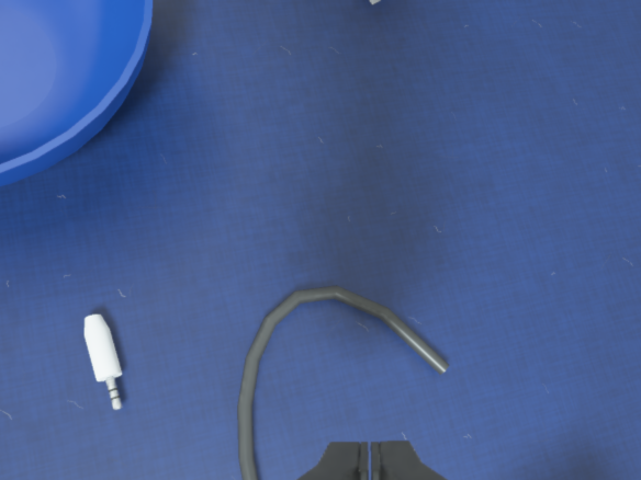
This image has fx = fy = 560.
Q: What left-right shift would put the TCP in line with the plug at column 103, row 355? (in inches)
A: The lateral move that lines the hand up with the plug at column 103, row 355 is 4.3 inches left.
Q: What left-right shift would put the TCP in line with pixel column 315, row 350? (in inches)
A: The lateral move that lines the hand up with pixel column 315, row 350 is 1.0 inches left.
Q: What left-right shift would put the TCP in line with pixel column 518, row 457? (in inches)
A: The lateral move that lines the hand up with pixel column 518, row 457 is 2.8 inches right.
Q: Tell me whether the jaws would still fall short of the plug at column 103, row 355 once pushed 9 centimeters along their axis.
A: No.
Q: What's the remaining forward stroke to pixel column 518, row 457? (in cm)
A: Pixel column 518, row 457 lies ahead of the gripper tips, along the gripper axis, by 9.6 centimeters.
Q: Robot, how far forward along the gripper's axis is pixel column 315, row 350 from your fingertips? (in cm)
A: Projected onto the approach axis, the distance from the fingertips to pixel column 315, row 350 comes to 9.3 centimeters.
